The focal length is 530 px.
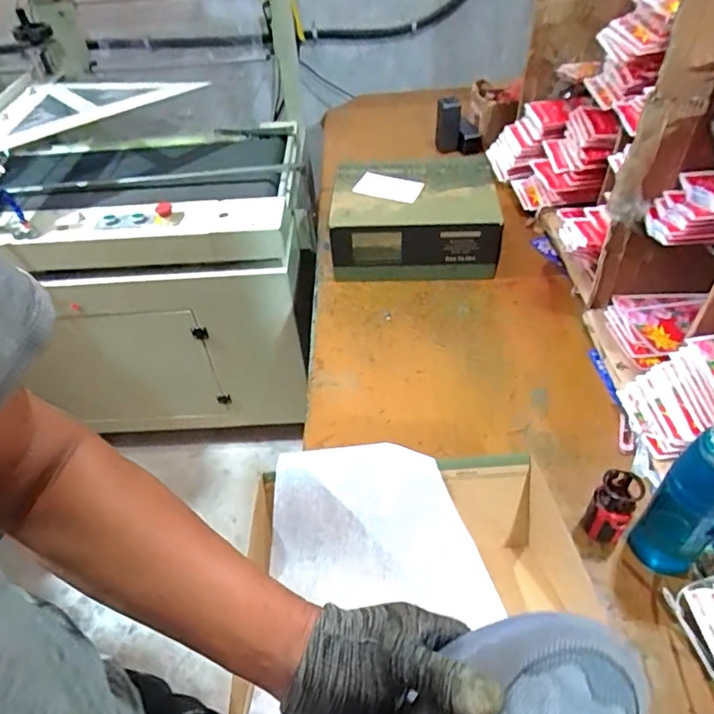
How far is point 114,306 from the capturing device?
1.393 m

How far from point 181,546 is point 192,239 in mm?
1016

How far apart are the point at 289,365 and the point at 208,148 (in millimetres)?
760

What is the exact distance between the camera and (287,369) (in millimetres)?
1473

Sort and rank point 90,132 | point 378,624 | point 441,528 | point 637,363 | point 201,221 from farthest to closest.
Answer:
point 90,132
point 201,221
point 637,363
point 441,528
point 378,624

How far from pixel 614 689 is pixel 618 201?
0.691m

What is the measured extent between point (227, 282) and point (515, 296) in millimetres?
702

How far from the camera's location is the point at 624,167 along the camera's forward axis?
0.752 metres

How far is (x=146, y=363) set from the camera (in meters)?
1.519

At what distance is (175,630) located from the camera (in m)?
0.367

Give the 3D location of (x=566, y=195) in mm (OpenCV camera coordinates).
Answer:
(457, -352, 1153)

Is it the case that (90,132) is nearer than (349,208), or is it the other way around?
(349,208)

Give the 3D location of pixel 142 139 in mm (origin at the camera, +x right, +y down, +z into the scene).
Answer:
(-680, -690, 1680)

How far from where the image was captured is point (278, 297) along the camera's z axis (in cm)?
131.9

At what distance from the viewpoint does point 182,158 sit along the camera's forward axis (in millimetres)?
1640

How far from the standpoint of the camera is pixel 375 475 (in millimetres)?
631

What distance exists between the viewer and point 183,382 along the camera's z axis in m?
1.560

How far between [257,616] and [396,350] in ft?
2.135

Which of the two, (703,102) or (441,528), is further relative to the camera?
(703,102)

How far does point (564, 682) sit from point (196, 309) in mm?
1240

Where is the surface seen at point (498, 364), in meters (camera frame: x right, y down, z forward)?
(0.246, 0.012, 0.919)

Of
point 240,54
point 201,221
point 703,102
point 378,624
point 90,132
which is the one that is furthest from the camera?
point 240,54

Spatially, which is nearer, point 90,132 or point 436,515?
point 436,515
